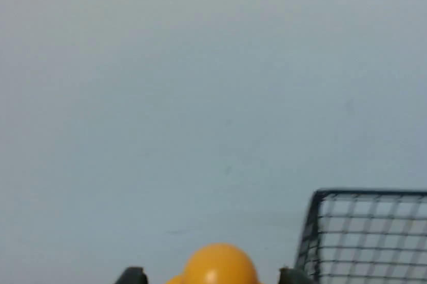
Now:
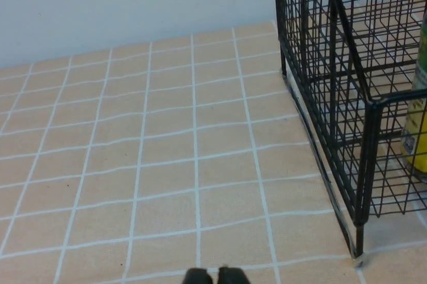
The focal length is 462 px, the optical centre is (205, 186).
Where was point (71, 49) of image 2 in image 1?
out of view
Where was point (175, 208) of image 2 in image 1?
out of view
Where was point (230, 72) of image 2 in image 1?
out of view
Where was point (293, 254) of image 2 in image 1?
out of view
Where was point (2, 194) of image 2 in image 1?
out of view
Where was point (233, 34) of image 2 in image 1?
out of view
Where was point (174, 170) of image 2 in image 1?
out of view
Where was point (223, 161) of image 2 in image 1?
out of view
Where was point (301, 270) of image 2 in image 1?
out of view
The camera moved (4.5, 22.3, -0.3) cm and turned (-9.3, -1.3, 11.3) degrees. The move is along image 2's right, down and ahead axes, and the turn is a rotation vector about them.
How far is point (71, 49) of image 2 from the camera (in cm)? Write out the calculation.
In image 1: out of view, so can't triangulate
Depth by eye ≈ 57.4 cm
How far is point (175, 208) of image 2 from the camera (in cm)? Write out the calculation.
In image 1: out of view, so can't triangulate
Depth by eye ≈ 34.1 cm
